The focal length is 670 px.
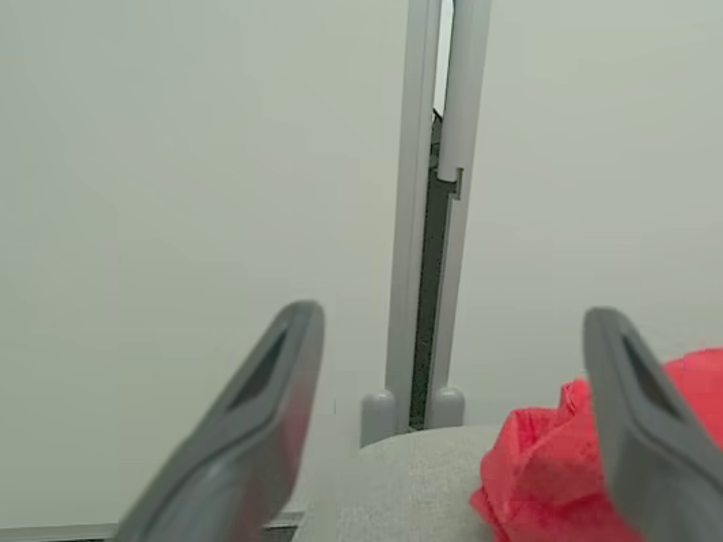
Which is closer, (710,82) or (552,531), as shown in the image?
(552,531)

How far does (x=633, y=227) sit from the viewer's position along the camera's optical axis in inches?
29.08

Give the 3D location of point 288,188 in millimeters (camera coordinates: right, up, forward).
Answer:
(-72, 83, 693)

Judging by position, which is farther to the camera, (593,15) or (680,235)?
(680,235)

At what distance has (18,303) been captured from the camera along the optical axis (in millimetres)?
710

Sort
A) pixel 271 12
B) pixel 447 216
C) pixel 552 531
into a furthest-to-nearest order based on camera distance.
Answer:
1. pixel 447 216
2. pixel 271 12
3. pixel 552 531

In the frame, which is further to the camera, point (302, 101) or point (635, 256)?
point (635, 256)

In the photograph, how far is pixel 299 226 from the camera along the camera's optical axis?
2.318ft

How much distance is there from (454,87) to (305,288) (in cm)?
26.0

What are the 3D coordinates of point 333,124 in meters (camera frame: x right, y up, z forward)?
(-0.027, 0.145, 0.676)

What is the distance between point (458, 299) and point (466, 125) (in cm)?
19.4

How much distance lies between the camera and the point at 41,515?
0.791 metres

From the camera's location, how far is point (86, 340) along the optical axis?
2.389ft

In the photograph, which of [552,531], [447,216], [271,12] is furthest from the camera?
[447,216]

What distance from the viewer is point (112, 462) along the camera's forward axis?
0.777 meters

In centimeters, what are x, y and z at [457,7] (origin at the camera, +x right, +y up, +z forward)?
(9.3, 25.8, 65.0)

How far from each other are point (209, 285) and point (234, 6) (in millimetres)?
275

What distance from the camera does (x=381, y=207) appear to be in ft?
2.323

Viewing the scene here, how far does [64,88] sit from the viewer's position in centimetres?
64.8

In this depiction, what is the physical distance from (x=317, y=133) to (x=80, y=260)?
26.4 cm

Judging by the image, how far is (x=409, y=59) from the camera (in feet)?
2.169

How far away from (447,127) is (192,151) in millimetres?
252

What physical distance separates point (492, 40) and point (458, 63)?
0.136ft
